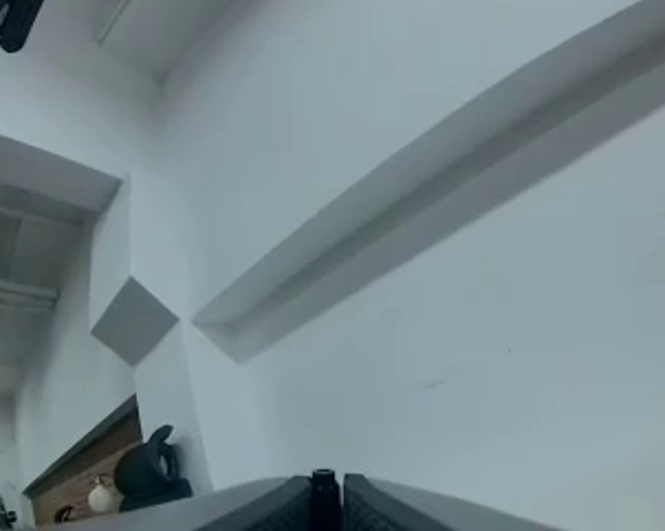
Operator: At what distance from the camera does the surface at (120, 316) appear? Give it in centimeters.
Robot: 103.5 cm
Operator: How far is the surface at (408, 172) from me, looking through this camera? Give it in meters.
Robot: 0.779 m
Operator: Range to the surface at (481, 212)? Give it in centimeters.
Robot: 73.3 cm
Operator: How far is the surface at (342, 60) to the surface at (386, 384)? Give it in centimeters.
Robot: 90.0 cm
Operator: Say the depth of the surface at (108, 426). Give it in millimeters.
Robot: 1543 mm
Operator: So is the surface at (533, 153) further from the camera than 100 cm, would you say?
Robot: no
